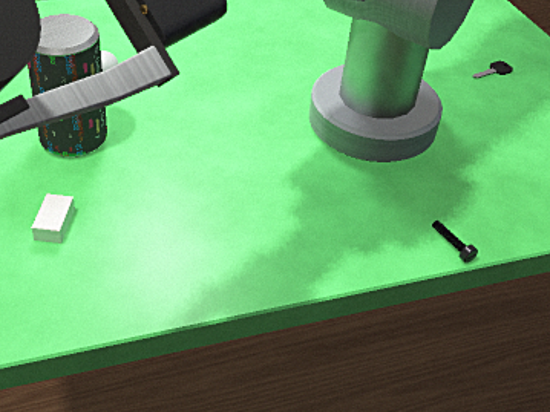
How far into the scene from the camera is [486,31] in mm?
911

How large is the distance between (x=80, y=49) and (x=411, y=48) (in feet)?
0.952

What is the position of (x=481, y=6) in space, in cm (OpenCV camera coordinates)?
(26.4, -25.5, 95.5)

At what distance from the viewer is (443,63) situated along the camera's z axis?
0.852m

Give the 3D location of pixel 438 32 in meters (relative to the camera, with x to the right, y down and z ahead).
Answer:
(0.138, -0.147, 0.629)

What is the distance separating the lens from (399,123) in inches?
27.82

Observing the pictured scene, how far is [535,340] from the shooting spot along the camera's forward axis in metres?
1.518

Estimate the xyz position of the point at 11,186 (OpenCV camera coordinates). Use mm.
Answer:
(-239, -17, 650)

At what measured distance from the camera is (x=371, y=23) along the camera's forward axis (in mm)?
647

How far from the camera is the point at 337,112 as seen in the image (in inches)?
27.99

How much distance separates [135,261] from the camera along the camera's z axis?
1.975ft

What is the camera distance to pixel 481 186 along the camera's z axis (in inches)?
27.78

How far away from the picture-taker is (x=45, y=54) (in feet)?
1.967
